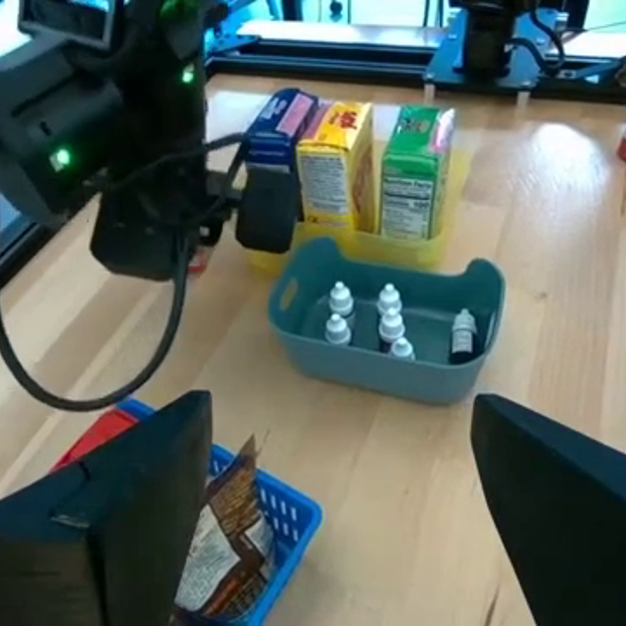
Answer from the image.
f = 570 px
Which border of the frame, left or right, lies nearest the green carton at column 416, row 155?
right
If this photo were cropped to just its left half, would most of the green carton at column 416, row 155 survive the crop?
no
